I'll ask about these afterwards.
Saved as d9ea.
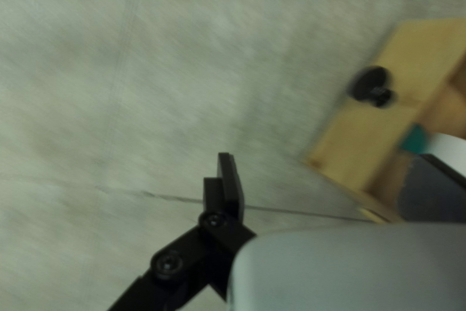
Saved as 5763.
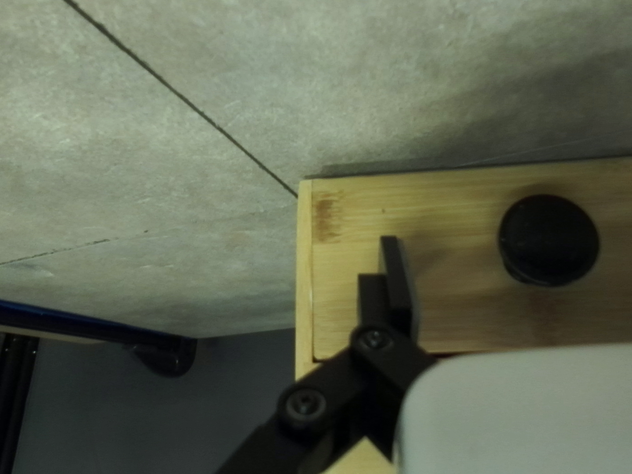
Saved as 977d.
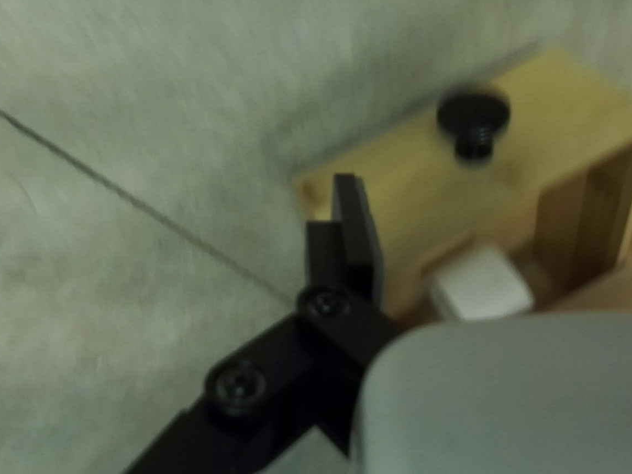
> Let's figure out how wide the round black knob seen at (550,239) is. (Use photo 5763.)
3.3 cm
